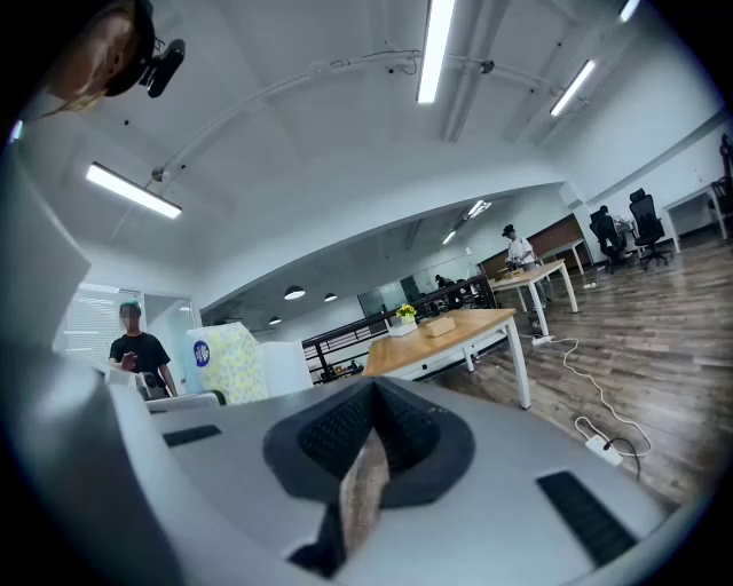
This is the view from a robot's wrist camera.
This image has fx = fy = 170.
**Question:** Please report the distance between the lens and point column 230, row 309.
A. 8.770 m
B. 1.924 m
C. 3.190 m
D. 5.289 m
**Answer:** D

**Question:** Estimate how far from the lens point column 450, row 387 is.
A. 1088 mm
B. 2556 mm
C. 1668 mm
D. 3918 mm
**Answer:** C

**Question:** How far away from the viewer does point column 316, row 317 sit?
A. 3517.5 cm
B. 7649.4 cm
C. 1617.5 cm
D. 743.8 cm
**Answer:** D

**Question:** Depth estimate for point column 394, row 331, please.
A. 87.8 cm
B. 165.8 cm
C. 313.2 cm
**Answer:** B

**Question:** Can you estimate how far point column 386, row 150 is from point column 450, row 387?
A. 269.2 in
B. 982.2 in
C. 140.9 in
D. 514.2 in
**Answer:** C

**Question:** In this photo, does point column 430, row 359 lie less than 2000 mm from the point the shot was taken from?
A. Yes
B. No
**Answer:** A

